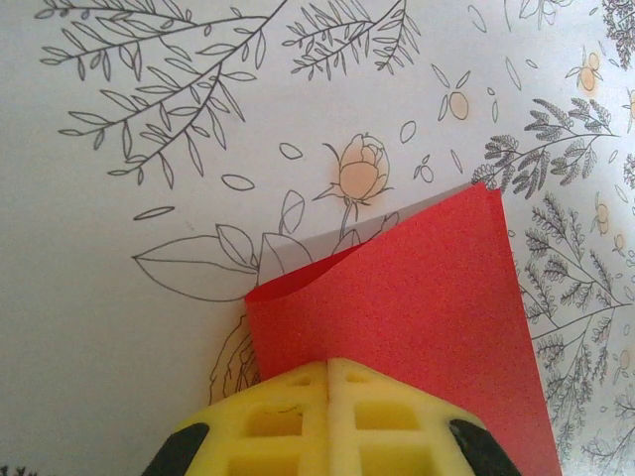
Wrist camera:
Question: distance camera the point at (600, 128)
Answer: About 17.4 centimetres from the camera.

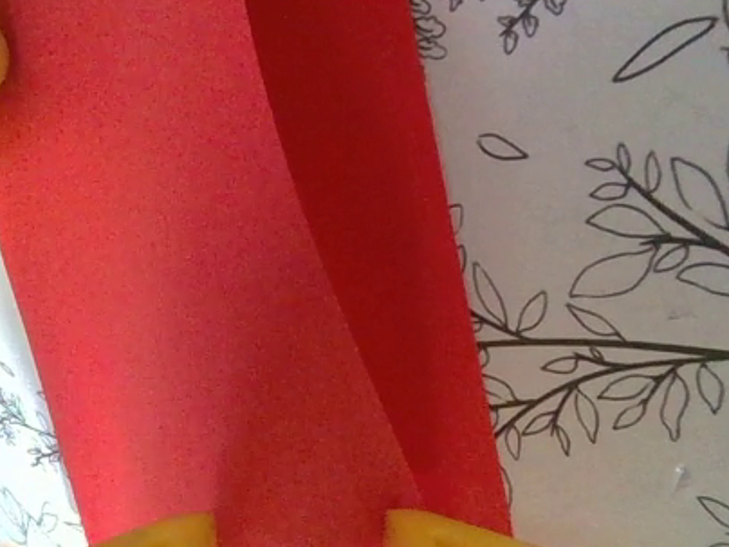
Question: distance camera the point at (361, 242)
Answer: About 8.9 centimetres from the camera.

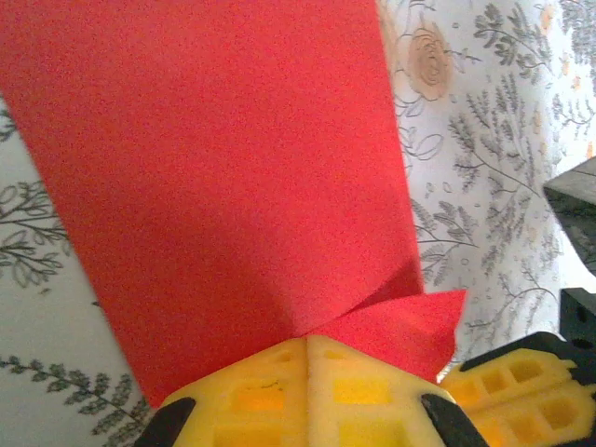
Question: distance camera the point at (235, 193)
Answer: About 8.6 centimetres from the camera.

